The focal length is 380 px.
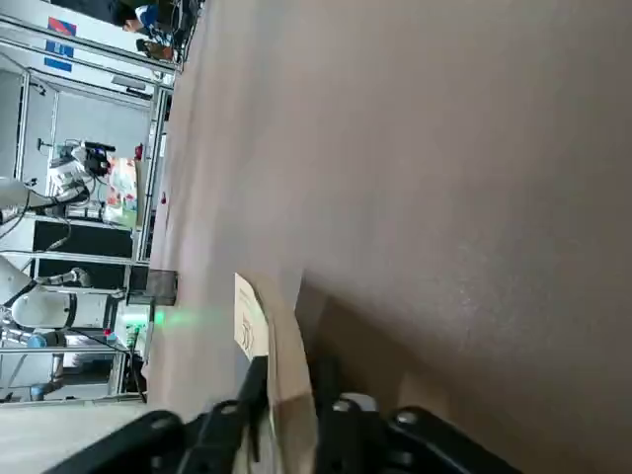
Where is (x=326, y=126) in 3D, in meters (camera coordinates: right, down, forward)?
(0.006, -0.073, 0.251)

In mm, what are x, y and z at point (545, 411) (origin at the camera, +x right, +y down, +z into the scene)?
(62, 47, 103)

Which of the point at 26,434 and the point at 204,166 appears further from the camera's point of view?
the point at 26,434

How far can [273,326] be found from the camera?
0.17 m

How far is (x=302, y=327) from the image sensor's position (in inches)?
9.59

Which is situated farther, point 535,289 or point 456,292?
point 456,292

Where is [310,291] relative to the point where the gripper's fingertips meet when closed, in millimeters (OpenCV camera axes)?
(4, -21, 84)

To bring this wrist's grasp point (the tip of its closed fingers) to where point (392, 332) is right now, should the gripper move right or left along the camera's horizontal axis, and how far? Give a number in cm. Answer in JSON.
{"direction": "right", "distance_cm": 4.1}

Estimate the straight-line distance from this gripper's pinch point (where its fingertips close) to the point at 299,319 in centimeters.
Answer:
9.4

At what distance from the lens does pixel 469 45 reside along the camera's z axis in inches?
5.69

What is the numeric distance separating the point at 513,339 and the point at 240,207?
1.140 ft

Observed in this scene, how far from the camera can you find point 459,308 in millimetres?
133

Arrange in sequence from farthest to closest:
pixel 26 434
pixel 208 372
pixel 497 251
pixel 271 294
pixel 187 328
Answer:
pixel 26 434 → pixel 187 328 → pixel 208 372 → pixel 271 294 → pixel 497 251

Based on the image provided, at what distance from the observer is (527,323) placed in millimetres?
111

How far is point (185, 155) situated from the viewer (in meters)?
1.02

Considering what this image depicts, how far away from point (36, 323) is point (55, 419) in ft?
3.55

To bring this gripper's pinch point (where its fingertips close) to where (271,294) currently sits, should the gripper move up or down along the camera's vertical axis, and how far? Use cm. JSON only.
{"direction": "up", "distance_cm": 2.6}

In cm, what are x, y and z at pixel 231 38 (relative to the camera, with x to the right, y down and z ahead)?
(-13.7, -32.1, 60.7)

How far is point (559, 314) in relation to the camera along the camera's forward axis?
0.337 ft

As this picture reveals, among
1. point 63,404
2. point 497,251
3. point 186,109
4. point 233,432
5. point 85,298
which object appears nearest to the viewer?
point 233,432

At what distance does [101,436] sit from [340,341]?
2.12m

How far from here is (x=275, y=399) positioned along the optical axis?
126 mm

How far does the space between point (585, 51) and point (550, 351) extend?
0.273ft

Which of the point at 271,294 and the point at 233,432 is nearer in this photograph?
the point at 233,432

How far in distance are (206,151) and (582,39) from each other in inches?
25.30

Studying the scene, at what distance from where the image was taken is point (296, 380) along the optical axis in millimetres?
133

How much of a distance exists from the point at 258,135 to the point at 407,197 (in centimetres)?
26.3
